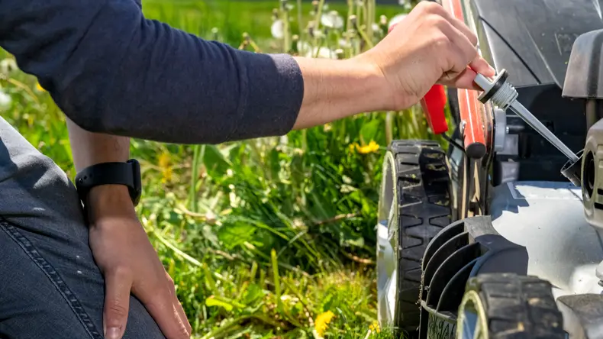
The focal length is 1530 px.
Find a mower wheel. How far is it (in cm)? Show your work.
Pixel: (408, 227)
Edge pixels: (393, 328), (420, 142)
Size in the image = √((420 − 393)² + (328 − 142)²) = 188 px
True size ≈ 20.1 cm
Distance = focal length × true size / size in the image = 1530 × 20.1 / 188 = 163.6 cm
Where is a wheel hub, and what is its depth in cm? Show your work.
Pixel: (387, 246)
Edge pixels: (385, 324), (388, 156)
Size in the image = √((388 − 385)² + (324 − 156)²) = 168 px
True size ≈ 19.1 cm
Distance = focal length × true size / size in the image = 1530 × 19.1 / 168 = 173.9 cm
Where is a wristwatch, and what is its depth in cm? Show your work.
Pixel: (110, 177)
Edge pixels: (74, 179), (140, 176)
Size in the image = √((140 − 74)² + (179 − 176)²) = 66 px
True size ≈ 6.4 cm
Distance = focal length × true size / size in the image = 1530 × 6.4 / 66 = 148.4 cm
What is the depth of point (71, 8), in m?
1.20
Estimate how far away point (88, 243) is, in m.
1.47
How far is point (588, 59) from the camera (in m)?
1.24
